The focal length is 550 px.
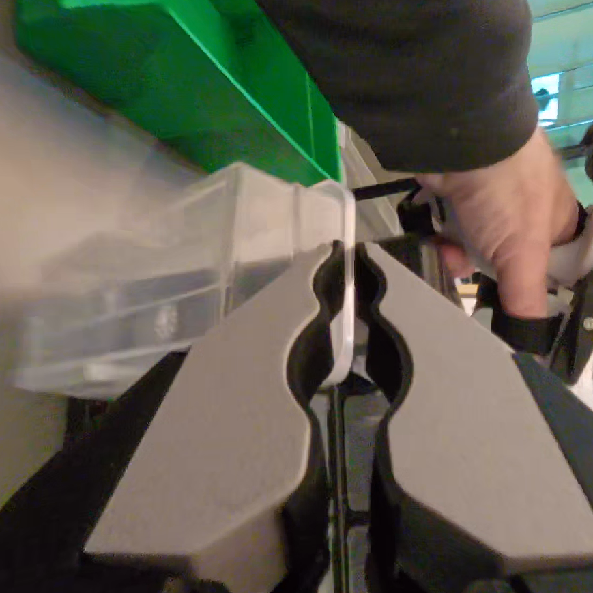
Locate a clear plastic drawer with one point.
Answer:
(186, 269)

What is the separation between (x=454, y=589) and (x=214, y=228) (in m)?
0.125

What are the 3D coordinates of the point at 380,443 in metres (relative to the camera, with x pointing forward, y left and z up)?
(0.077, -0.013, -0.021)

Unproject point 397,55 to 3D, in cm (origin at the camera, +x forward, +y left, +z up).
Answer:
(21.1, -4.1, 9.3)

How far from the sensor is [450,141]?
243mm

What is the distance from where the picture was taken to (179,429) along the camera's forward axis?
0.267 feet

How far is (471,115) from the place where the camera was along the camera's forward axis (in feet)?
0.757

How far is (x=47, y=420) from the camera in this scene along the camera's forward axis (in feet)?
1.019

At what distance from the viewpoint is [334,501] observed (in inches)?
10.10

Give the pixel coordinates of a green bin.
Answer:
(136, 0)

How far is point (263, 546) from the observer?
6.8 centimetres

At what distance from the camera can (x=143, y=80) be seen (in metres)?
0.350

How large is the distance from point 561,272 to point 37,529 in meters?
0.286

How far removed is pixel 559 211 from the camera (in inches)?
10.91
